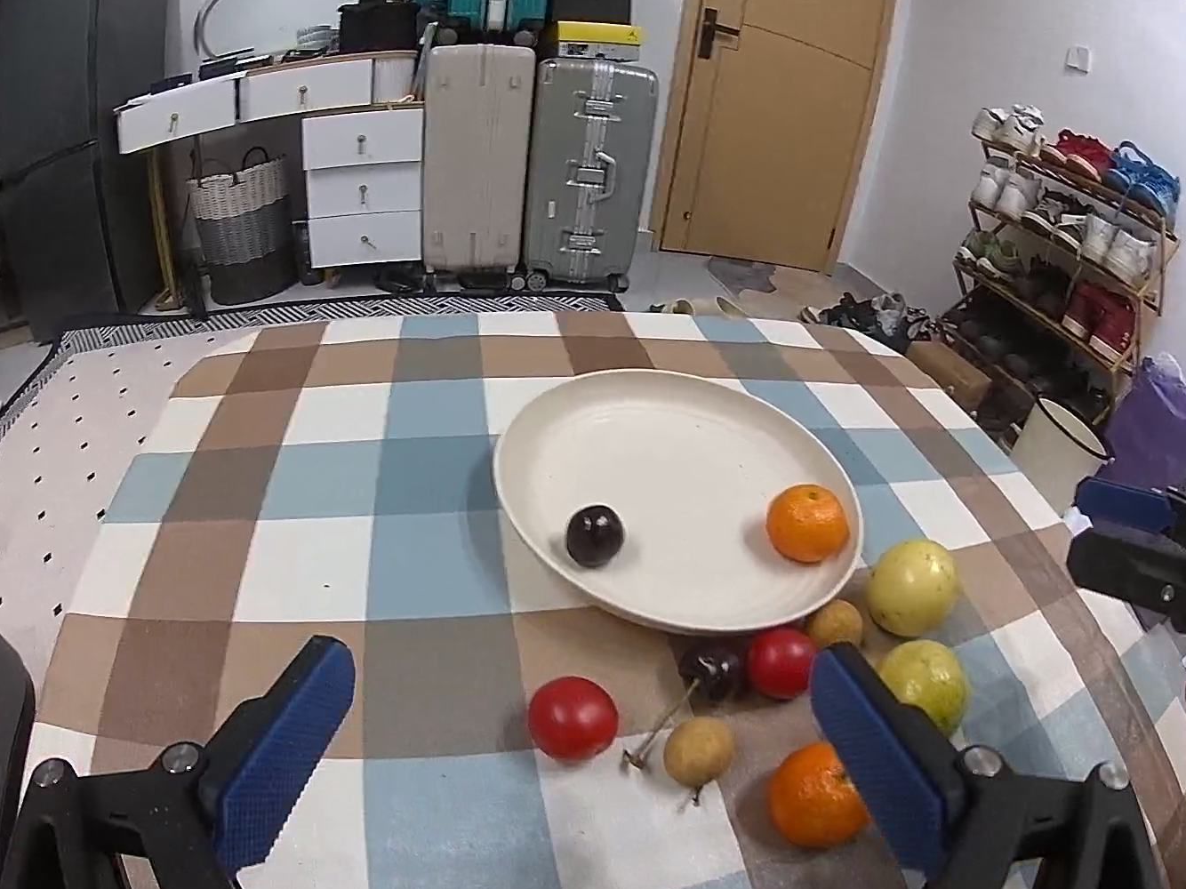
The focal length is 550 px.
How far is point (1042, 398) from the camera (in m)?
1.009
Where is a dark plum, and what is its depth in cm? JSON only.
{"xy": [596, 536], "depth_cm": 25.0}
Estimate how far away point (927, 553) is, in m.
0.229
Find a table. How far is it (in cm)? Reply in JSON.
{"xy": [283, 476], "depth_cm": 29.0}
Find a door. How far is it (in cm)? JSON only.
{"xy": [773, 86], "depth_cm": 195.8}
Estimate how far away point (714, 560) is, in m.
0.272
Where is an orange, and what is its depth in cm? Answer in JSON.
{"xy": [809, 523], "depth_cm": 25.8}
